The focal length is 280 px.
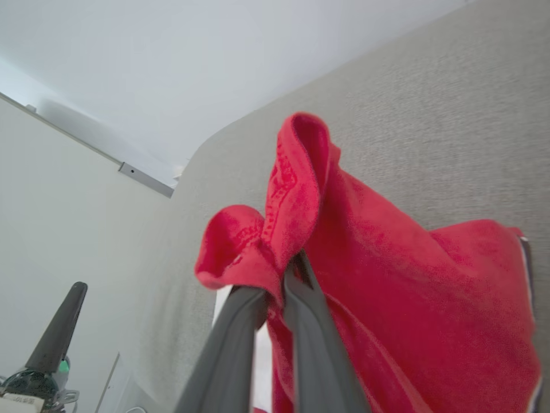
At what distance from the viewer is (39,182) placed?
0.94m

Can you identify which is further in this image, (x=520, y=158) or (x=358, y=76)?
(x=358, y=76)

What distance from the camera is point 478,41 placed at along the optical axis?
0.25 meters

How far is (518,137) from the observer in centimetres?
17.7

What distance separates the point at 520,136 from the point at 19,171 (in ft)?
4.04

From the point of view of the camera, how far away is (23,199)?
90.4 centimetres

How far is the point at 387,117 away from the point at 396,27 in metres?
0.34

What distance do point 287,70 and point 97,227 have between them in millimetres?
863

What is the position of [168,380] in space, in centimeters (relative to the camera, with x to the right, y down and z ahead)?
(-12.1, 19.7, 32.0)

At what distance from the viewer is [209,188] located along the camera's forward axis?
0.46 metres

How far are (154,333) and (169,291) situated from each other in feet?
0.18

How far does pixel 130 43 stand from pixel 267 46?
1.263ft

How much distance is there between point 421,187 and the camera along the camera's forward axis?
204mm

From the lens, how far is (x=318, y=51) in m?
0.59

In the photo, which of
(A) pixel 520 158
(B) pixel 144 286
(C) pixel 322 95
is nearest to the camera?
(A) pixel 520 158

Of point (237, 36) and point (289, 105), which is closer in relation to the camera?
point (289, 105)

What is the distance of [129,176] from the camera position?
45.17 inches

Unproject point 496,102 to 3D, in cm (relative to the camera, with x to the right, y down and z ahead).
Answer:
(16.4, -7.7, 20.1)

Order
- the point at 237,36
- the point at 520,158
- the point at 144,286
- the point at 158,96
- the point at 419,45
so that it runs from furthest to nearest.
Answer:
the point at 158,96, the point at 237,36, the point at 144,286, the point at 419,45, the point at 520,158

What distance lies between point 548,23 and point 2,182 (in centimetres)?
126.7

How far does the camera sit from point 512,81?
0.20 metres

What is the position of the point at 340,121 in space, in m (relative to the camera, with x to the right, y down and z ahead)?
(0.073, -0.093, 0.311)

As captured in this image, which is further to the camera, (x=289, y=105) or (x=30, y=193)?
(x=30, y=193)
